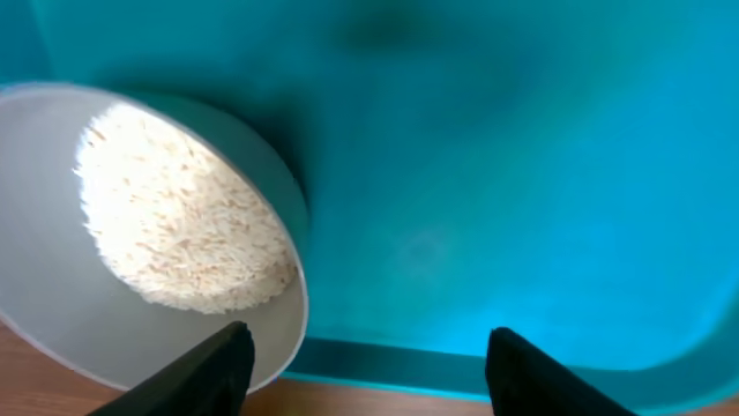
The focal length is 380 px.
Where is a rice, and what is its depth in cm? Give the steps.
Position in the image: (183, 225)
Opposite edges: (80, 145), (267, 299)
Apparent span = sqrt((267 - 80)^2 + (299 - 145)^2) = 242 px
True span ≈ 9.3 cm
Depth = focal length * true span / apparent span = 380 * 9.3 / 242 = 14.6 cm
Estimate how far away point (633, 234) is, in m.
0.150
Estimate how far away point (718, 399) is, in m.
0.158
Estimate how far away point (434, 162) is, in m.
0.146
